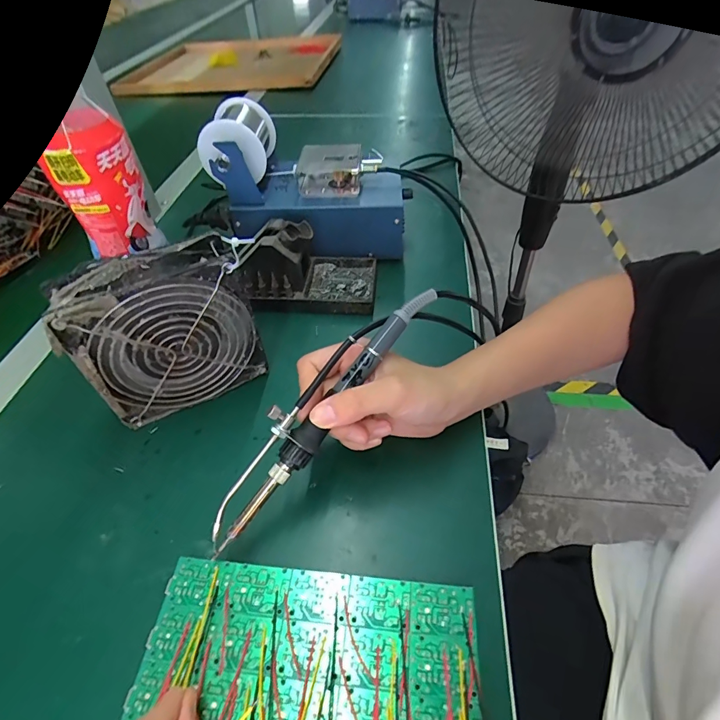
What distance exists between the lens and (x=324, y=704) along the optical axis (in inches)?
8.10

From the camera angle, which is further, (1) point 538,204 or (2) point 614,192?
(1) point 538,204

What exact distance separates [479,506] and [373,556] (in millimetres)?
80

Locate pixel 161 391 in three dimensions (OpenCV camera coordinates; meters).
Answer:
(-0.152, 0.024, 0.319)

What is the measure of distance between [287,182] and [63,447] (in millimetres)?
332

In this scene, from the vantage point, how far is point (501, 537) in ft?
3.277

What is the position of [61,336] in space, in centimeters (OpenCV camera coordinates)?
(-18.6, -1.5, 25.9)

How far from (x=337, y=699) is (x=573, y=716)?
22.8cm

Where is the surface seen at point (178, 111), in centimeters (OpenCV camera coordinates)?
(-45.9, -62.7, 104.8)

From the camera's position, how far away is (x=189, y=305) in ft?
0.926

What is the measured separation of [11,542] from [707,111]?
0.890 m

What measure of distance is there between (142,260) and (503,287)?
1.621 m

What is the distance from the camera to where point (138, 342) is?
0.926 feet

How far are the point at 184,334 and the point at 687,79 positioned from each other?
684 millimetres

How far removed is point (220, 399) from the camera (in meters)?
0.347

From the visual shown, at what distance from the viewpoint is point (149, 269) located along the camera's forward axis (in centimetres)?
27.2

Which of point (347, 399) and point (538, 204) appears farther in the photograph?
point (538, 204)

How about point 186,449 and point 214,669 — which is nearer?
point 214,669

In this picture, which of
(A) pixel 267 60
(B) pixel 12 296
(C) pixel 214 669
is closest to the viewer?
(C) pixel 214 669

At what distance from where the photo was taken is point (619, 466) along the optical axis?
1.108 m

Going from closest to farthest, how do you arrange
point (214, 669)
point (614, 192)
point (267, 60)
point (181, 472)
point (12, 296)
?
point (214, 669)
point (181, 472)
point (12, 296)
point (614, 192)
point (267, 60)

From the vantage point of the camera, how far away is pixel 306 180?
0.458m

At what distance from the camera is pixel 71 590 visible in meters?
0.257
